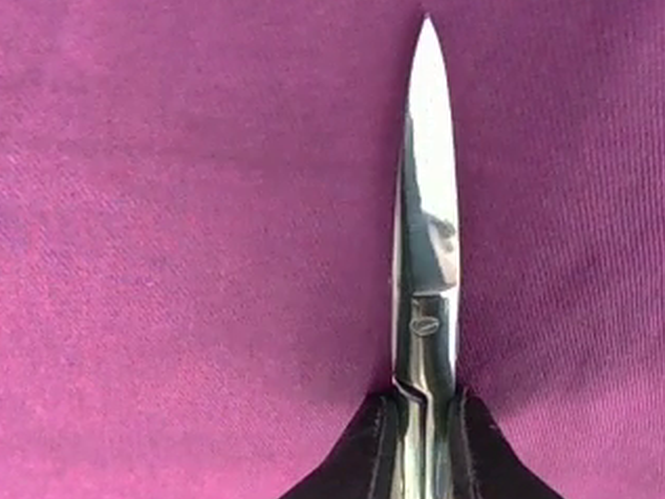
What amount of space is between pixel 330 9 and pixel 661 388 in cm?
9.2

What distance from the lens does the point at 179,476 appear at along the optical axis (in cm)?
15.3

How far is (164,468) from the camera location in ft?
0.495

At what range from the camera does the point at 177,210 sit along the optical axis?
10.6 centimetres

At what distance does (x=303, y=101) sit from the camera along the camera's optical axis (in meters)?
0.094

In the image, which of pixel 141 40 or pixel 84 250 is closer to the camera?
pixel 141 40

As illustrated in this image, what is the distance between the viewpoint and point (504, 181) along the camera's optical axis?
10.3cm

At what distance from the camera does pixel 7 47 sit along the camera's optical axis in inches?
3.51

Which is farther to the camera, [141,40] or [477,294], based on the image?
[477,294]

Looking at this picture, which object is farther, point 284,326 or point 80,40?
point 284,326

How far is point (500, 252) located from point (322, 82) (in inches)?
1.42

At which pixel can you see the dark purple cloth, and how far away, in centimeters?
(76, 112), 9.5 centimeters

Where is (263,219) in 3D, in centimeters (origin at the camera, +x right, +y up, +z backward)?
(-0.9, 0.4, -10.7)

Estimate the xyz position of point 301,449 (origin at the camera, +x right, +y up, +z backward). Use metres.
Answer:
(-0.005, -0.036, -0.148)

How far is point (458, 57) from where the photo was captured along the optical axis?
90 millimetres

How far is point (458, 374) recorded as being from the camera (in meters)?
0.133

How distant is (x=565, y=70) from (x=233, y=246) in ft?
0.156

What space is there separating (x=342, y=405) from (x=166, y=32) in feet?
0.237
